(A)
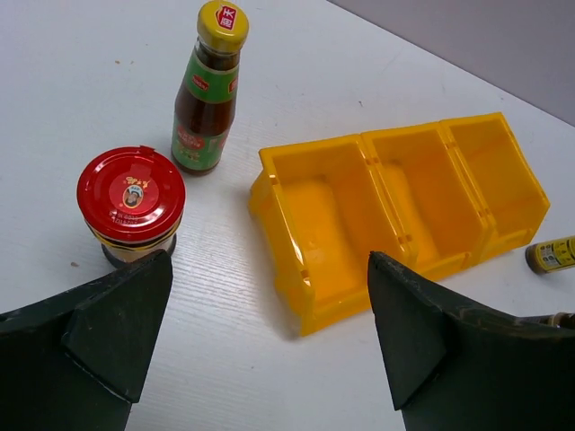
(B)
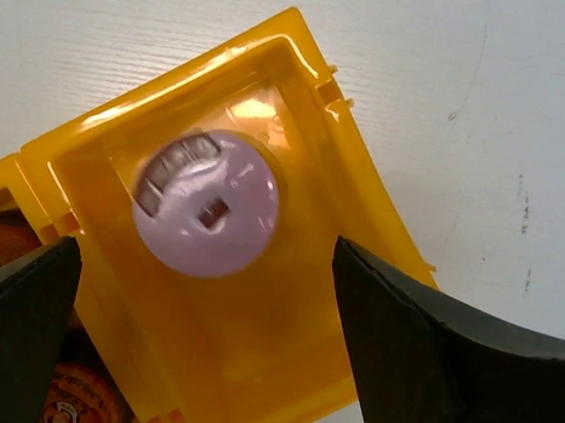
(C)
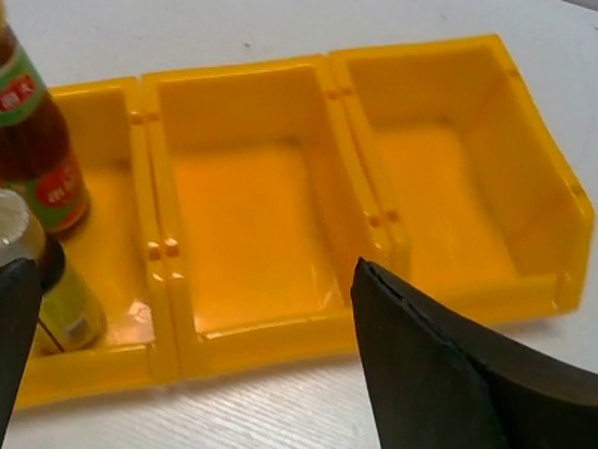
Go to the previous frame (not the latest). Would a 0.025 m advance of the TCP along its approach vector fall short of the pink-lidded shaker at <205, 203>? no
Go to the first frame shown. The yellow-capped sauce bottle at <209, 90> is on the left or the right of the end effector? left
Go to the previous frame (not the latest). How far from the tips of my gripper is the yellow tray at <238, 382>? roughly 0.144 m
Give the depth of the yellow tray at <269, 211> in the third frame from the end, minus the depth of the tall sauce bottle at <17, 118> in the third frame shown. 0.068 m
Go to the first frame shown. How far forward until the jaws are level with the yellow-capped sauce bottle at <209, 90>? roughly 0.156 m
